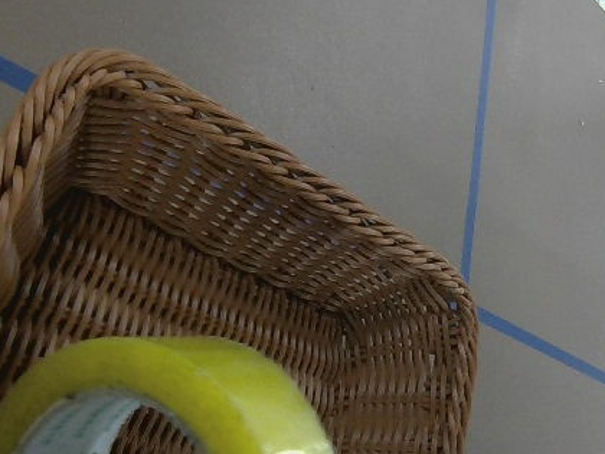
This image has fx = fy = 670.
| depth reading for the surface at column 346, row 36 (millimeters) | 423 |
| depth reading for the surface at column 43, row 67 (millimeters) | 290 |
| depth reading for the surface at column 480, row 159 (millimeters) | 505 |
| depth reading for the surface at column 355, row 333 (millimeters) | 357 |
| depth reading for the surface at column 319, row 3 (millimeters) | 410 |
